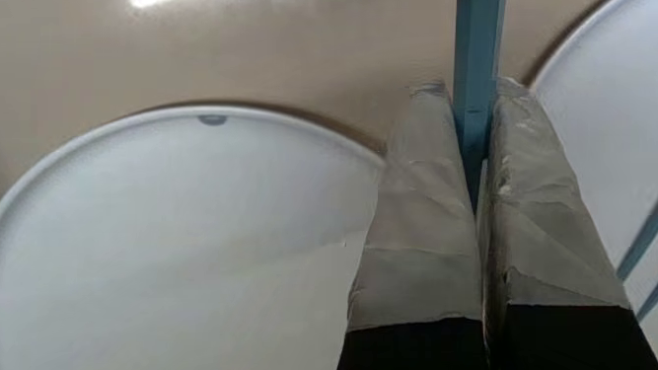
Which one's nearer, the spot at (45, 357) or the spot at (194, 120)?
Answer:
the spot at (194, 120)
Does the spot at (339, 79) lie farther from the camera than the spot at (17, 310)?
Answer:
no
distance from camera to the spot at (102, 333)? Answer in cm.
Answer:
approx. 31.5 centimetres
